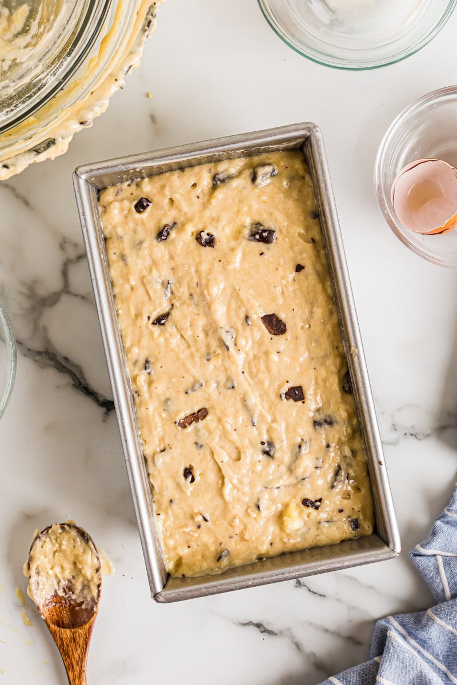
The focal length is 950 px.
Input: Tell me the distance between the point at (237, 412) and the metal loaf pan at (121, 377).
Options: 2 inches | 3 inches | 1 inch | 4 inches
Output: 3 inches
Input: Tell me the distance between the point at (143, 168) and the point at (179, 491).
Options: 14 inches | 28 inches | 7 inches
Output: 7 inches
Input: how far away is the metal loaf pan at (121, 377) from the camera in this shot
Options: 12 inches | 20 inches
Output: 20 inches
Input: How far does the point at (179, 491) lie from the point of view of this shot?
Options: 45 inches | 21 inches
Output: 21 inches
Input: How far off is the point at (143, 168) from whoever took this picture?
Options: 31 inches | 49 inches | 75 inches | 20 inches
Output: 20 inches
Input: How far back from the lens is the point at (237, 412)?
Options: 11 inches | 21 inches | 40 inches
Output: 21 inches
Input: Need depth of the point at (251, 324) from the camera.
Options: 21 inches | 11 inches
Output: 21 inches
